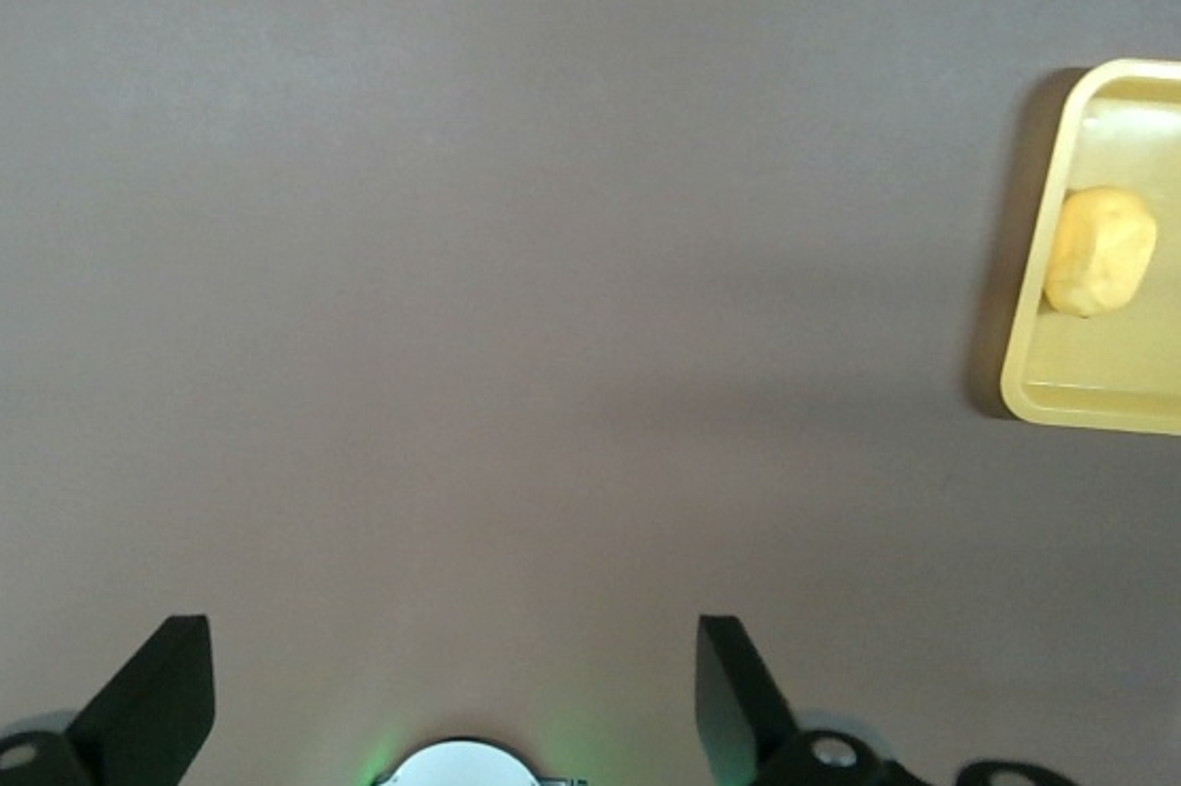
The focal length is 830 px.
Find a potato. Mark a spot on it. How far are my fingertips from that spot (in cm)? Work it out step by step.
Where the fingertips would meet: at (456, 670), depth ≈ 16.4 cm
Potato: at (1101, 251), depth ≈ 59.3 cm
Forward = object depth - fingertip depth = 59.3 - 16.4 = 42.9 cm
Right of the fingertips ≈ 44.2 cm
Down from the fingertips ≈ -14.1 cm
Total distance = √(forward² + right² + down²) = √(42.9² + 44.2² + (-14.1)²) = 63.2 cm
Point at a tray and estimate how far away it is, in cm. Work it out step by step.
Location: (1097, 406)
Edges: (1090, 71), (1090, 425)
Span in pixels = 425 - 71 = 354 px
Actual span ≈ 25.7 cm
Depth = focal length × actual span / span in pixels = 830 × 25.7 / 354 = 60.3 cm
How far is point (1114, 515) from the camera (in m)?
0.652
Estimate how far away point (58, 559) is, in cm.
71.5
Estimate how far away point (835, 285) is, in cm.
62.3
